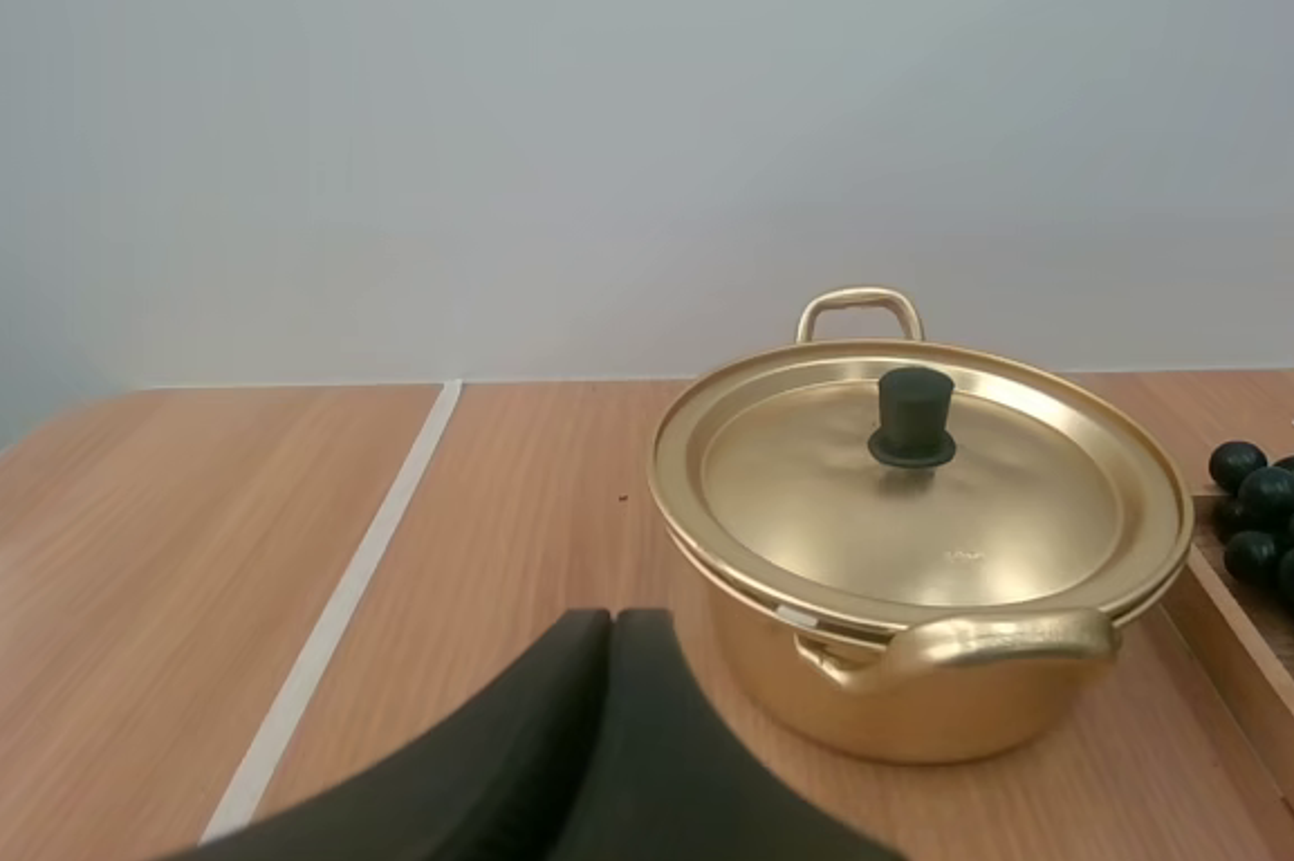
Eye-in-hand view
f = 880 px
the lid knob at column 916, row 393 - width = 2 cm.
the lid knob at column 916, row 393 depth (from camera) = 27 cm.
